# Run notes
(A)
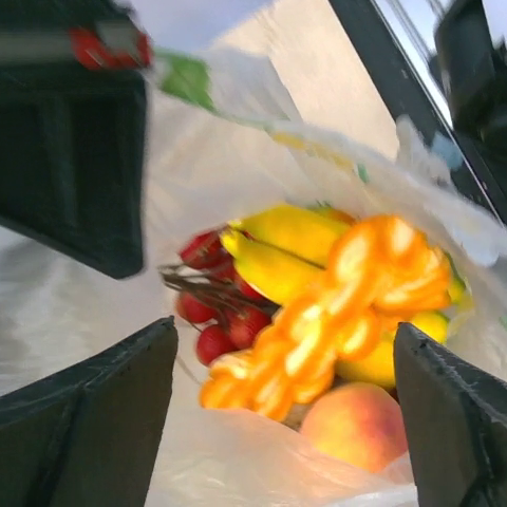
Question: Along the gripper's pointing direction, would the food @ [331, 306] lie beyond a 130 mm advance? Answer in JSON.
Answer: {"result": false}

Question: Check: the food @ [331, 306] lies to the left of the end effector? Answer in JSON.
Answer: {"result": false}

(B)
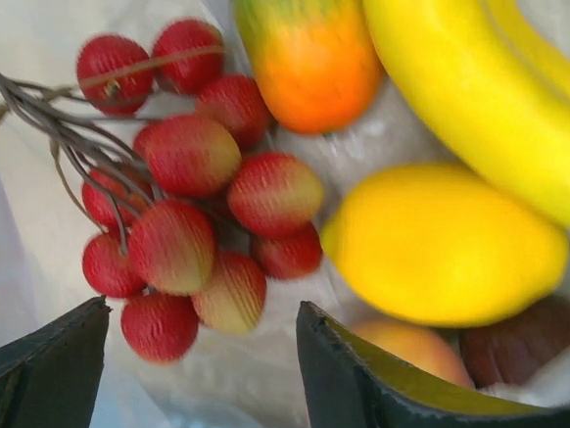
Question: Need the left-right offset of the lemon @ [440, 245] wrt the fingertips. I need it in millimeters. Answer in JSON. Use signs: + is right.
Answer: {"right_mm": 90}

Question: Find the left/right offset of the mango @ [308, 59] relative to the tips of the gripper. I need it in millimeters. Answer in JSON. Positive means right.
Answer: {"right_mm": 41}

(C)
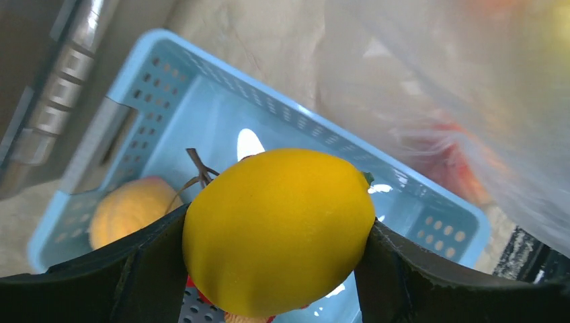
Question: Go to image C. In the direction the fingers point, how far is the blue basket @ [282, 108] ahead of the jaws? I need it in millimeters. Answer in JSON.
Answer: {"result_mm": 105}

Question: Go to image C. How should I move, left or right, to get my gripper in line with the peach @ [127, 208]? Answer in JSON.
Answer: {"result": "left"}

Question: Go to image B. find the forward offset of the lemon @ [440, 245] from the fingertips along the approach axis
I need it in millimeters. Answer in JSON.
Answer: {"result_mm": 23}

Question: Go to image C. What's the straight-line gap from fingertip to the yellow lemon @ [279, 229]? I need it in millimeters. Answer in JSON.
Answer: {"result_mm": 51}

